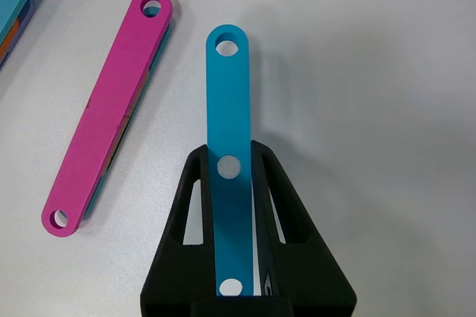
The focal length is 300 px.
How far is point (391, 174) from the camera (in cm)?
13.9
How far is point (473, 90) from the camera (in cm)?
13.4
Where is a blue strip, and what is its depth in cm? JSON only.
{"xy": [228, 100], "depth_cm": 12.5}
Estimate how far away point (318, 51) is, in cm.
14.0
